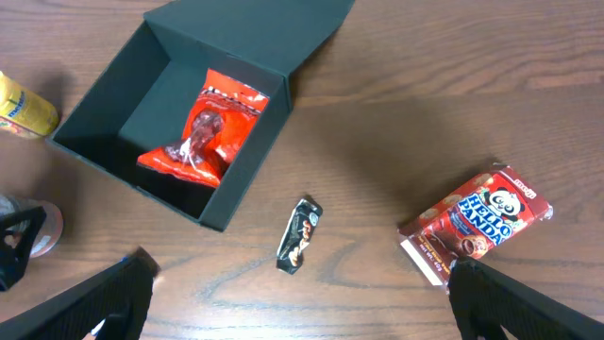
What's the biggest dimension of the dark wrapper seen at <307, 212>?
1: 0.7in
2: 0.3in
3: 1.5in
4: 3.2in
4: 3.2in
